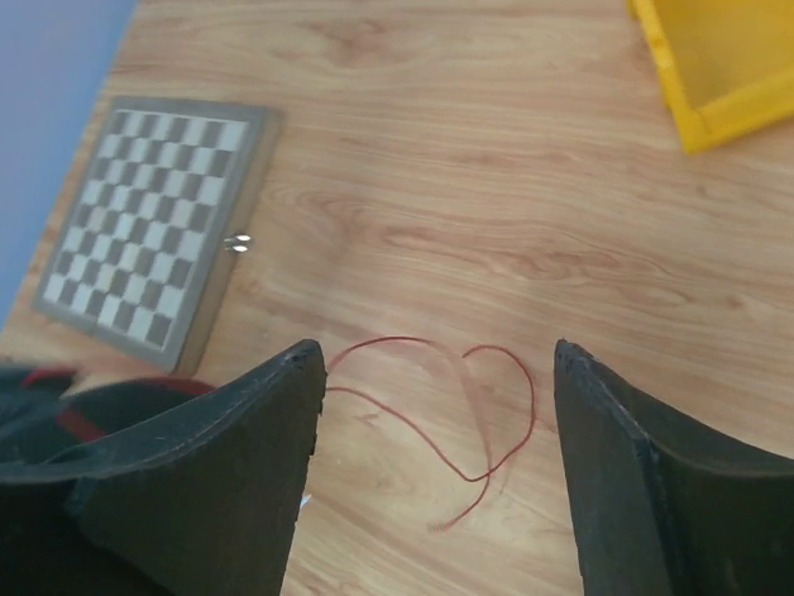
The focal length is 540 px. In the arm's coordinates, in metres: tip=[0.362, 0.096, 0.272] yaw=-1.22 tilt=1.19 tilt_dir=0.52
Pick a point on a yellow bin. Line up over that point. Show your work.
Yellow bin: pixel (766, 52)
Going straight down, the gripper lands at: (598, 408)
Error right in the image ≈ 0.140 m
Error up in the image ≈ 0.245 m
Image right, in the arm's axes = (cos(yaw), sin(yaw)) = (cos(-1.22), sin(-1.22)) = (0.344, -0.939)
Image up, in the arm's axes = (-sin(yaw), cos(yaw)) = (0.939, 0.344)
Move = error right × image right + error up × image up = 0.140 × (0.344, -0.939) + 0.245 × (0.939, 0.344) = (0.278, -0.047) m
New position = tip + move = (0.362, 0.096) + (0.278, -0.047) = (0.640, 0.049) m
Distance to move = √(0.278² + (-0.047)²) = 0.282 m
Lined up to begin with (within 0.02 m)? 0.282 ≥ 0.02, so no
